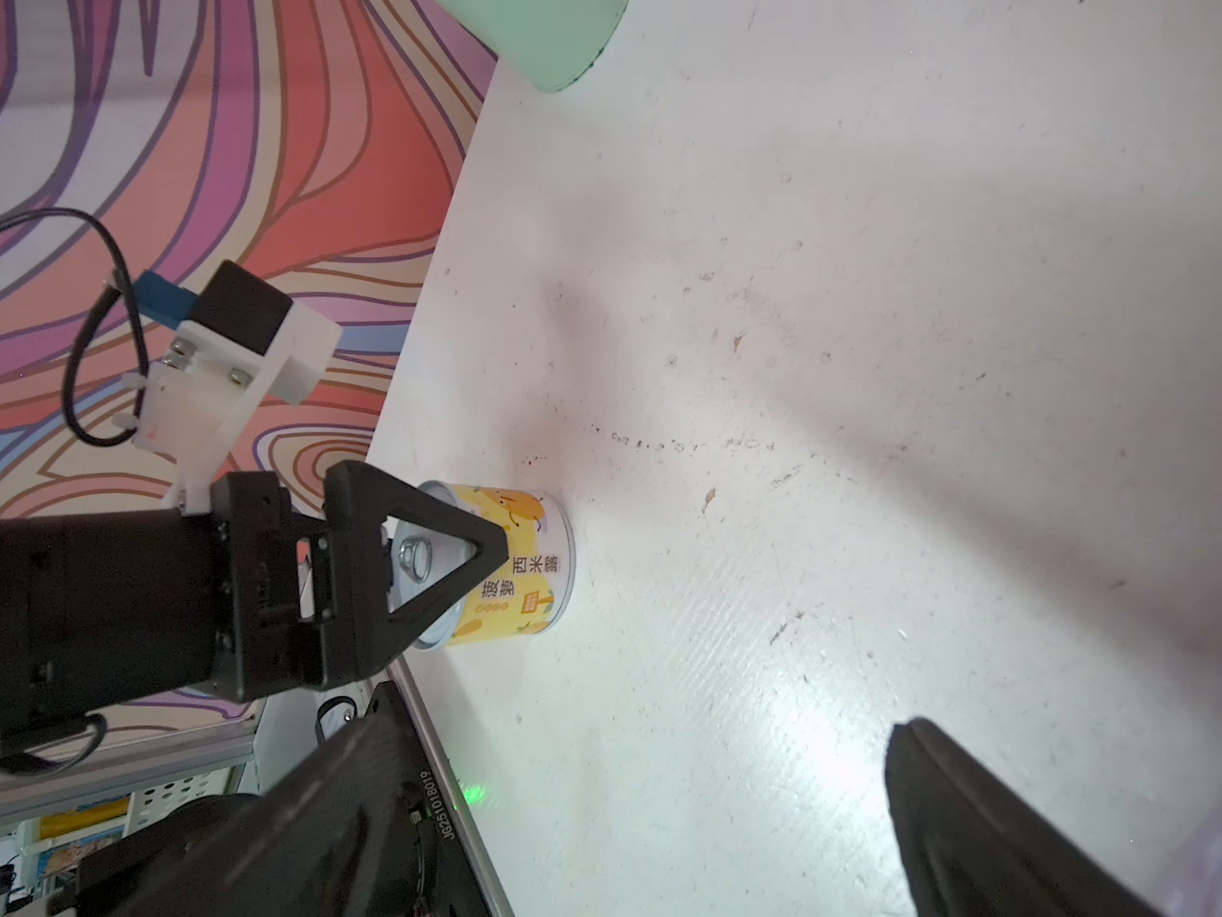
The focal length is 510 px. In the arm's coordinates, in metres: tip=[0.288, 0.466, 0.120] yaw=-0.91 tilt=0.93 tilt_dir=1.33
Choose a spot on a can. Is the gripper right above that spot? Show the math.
Can: at (518, 603)
Going straight down, the gripper lands at: (850, 671)
Offset right in the image ≈ -0.147 m
Offset up in the image ≈ 0.017 m
Image right, in the arm's axes = (cos(yaw), sin(yaw)) = (cos(-0.91), sin(-0.91)) = (0.614, -0.790)
Image up, in the arm's axes = (-sin(yaw), cos(yaw)) = (0.790, 0.614)
Move = offset right × image right + offset up × image up = -0.147 × (0.614, -0.790) + 0.017 × (0.790, 0.614) = (-0.077, 0.127) m
Target = tip + move = (0.288, 0.466) + (-0.077, 0.127) = (0.211, 0.593) m
Length of the move = √((-0.077)² + 0.127²) = 0.149 m
Lined up (within 0.02 m)? 0.149 ≥ 0.02, so no
